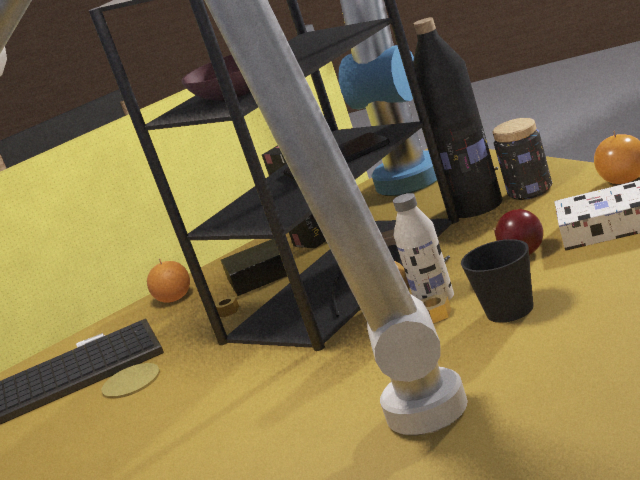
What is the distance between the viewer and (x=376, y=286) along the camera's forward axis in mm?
1200

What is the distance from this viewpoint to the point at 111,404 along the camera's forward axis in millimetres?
1568

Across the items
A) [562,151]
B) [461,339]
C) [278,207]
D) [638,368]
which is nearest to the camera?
[638,368]

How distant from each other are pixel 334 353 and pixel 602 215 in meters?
0.409

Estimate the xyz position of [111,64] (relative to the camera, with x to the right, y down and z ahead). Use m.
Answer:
(-0.273, -0.230, 1.487)

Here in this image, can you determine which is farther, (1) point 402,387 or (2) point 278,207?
(2) point 278,207

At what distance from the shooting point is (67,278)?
2.179 metres

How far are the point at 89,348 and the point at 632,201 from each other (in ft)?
2.723

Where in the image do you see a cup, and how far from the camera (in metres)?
[501, 284], 1.397 metres

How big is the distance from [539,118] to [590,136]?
1.316 feet

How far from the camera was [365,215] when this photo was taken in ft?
3.885

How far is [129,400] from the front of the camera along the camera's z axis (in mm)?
1562

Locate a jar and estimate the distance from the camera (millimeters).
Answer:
[522, 159], 1748 millimeters

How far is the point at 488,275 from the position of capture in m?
1.393

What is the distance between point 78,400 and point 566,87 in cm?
352.8

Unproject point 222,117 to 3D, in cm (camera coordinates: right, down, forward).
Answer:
(-12.3, -15.4, 142.6)

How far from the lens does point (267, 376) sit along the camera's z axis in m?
1.498

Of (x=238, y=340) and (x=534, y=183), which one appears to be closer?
(x=238, y=340)

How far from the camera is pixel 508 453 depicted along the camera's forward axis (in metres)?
1.165
